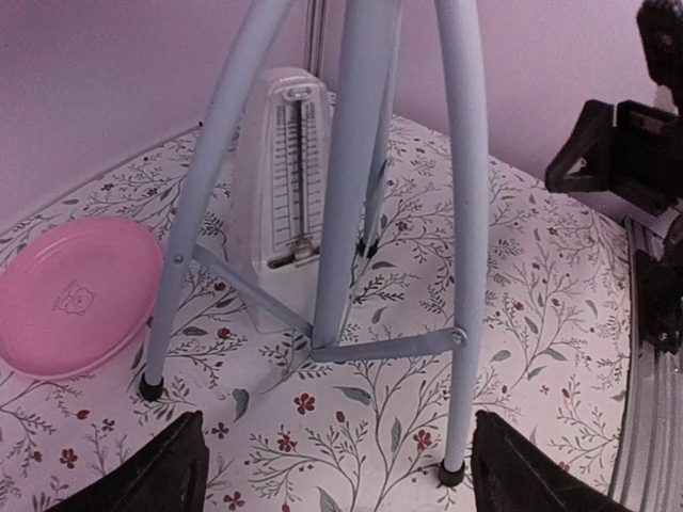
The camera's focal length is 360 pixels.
Question: If this scene were split into depth-ordered layers for compositing, would the layer for the stand leg at pixel (261, 24) sit below the layer for the white metronome at pixel (283, 144)?
Answer: No.

Question: If the stand leg at pixel (261, 24) and the white metronome at pixel (283, 144) swapped places, would the stand leg at pixel (261, 24) end up closer to the camera than it is now?
Answer: No.

